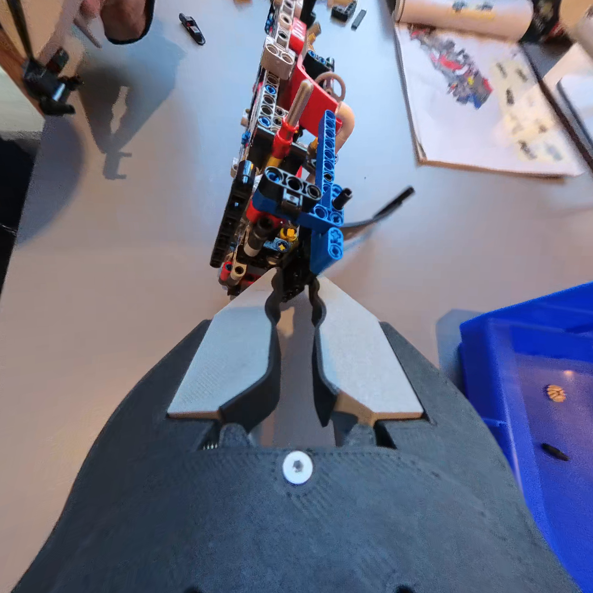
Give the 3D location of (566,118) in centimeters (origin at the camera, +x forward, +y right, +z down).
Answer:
(32.4, 35.2, -23.2)

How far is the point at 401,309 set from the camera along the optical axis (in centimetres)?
20.7

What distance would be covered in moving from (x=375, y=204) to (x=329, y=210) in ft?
0.526

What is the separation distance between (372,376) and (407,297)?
0.515 ft

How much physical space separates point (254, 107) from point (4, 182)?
264 millimetres

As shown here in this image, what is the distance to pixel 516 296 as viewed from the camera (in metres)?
0.225

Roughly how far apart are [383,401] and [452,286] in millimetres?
196

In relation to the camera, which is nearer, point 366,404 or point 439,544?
point 439,544

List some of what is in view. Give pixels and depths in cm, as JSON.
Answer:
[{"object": "blue L-beam", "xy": [327, 179], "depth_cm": 11.3}, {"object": "chassis", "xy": [288, 144], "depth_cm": 11.1}, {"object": "open instruction booklet", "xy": [481, 112], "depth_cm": 30.3}]

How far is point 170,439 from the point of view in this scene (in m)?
0.058

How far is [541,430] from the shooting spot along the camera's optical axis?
0.184 meters

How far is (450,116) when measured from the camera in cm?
29.3

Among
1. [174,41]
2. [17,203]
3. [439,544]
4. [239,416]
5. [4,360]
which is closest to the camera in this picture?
[439,544]

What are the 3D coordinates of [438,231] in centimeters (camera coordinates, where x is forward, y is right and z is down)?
(23.9, 13.6, -6.2)

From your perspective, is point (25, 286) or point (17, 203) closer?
point (25, 286)

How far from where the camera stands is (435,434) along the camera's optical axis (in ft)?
0.195

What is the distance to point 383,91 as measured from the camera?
0.298 meters

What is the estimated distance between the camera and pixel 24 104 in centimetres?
107.9
